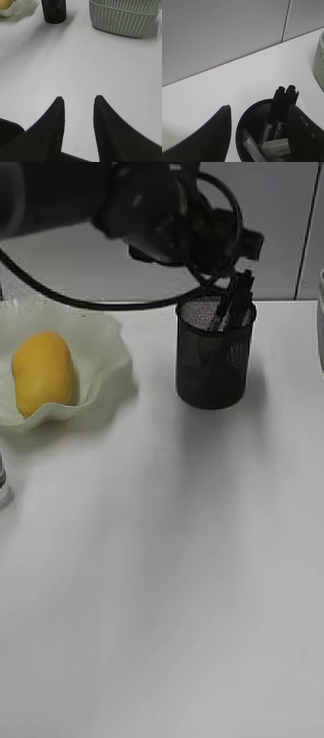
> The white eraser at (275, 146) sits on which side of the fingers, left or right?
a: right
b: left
a
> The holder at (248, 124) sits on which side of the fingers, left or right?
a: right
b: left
b
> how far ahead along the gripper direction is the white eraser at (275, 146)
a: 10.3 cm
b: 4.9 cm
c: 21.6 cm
b
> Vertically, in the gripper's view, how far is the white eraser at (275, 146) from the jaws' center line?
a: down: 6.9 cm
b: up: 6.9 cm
a
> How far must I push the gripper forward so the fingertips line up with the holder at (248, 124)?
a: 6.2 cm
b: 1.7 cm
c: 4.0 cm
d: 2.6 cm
a
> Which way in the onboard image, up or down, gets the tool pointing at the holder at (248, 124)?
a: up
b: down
b
